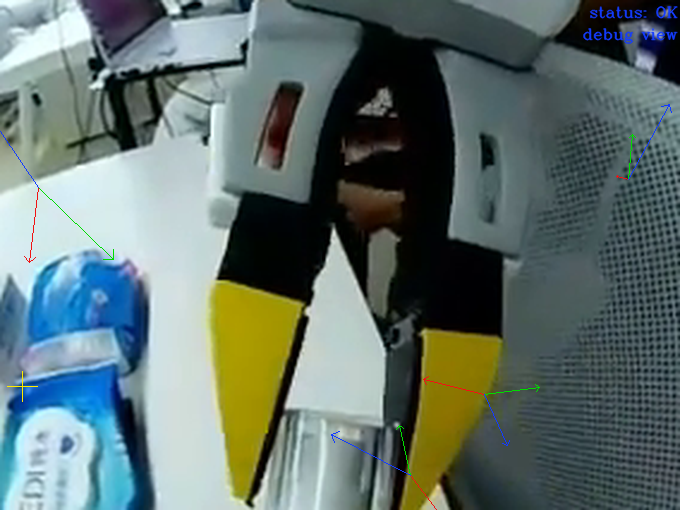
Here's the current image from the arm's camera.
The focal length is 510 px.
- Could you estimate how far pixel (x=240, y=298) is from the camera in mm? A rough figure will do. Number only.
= 109
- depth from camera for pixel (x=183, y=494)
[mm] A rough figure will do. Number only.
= 312
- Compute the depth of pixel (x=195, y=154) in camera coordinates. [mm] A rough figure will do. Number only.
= 707
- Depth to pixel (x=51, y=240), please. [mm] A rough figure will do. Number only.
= 579
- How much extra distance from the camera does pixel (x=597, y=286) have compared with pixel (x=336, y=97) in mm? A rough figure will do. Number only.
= 115
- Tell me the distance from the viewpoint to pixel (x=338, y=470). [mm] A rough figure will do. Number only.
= 101
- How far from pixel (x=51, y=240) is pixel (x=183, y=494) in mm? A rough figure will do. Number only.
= 419
